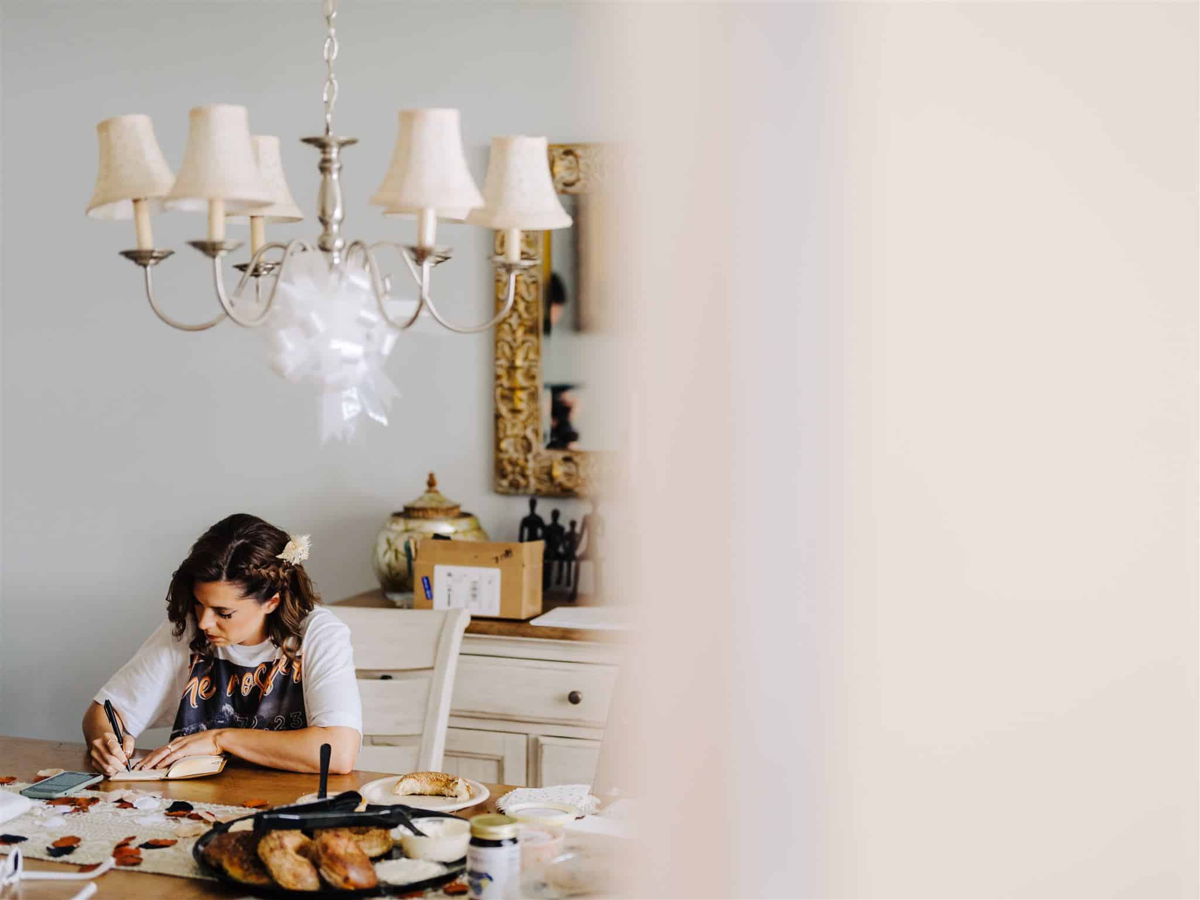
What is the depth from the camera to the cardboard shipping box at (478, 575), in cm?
260.0
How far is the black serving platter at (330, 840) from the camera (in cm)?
125.7
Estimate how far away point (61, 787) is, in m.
1.62
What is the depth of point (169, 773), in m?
1.66
